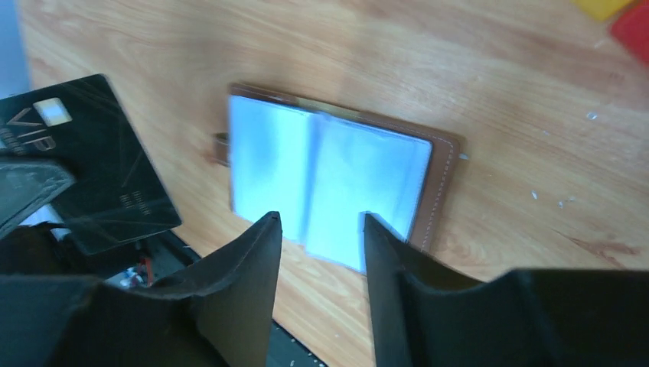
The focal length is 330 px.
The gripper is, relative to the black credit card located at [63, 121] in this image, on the right.
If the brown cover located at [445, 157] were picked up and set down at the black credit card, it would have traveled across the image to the left.
